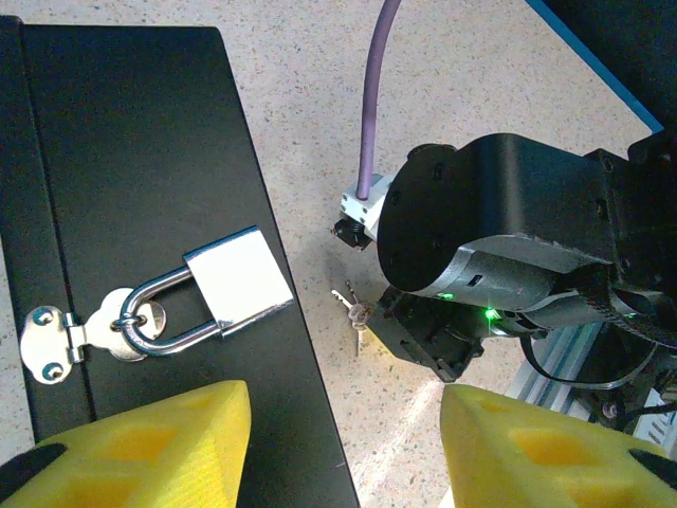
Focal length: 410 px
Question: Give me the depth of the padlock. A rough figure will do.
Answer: ~0.13 metres

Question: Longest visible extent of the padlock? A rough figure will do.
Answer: ~0.05 metres

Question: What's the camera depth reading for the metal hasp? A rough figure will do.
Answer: ~0.12 metres

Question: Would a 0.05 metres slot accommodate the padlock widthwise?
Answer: yes

